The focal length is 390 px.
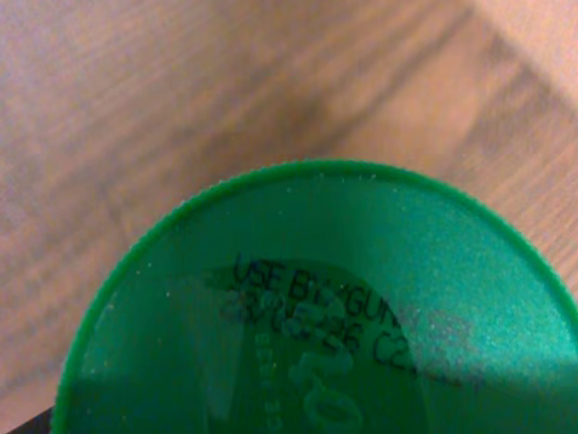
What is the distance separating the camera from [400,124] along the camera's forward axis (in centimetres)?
16.8

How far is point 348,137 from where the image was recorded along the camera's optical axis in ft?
0.545

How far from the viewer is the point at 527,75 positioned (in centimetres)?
17.4

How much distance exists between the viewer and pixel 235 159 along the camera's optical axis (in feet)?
0.538

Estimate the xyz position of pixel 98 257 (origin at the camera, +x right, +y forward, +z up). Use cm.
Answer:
(-7.1, 15.5, -1.5)

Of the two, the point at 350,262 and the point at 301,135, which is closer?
the point at 350,262

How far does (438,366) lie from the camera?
0.058 m

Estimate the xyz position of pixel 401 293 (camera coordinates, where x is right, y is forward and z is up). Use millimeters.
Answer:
(18, 60, -12)

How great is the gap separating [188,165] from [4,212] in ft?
0.232

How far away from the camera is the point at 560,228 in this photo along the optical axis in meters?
0.155

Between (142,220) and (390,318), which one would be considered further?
(142,220)

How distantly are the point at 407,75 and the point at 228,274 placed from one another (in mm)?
147

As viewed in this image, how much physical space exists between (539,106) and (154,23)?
179 millimetres

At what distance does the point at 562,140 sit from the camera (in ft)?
0.542

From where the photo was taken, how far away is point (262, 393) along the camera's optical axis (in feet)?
0.197

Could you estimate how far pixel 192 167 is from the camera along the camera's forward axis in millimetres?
163

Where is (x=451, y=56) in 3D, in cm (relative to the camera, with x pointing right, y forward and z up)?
(7.6, 17.6, 7.5)

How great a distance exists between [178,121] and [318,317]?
131mm

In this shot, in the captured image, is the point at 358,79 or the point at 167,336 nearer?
the point at 167,336

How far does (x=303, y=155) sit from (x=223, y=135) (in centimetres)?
3.4

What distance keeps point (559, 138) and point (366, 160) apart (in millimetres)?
89
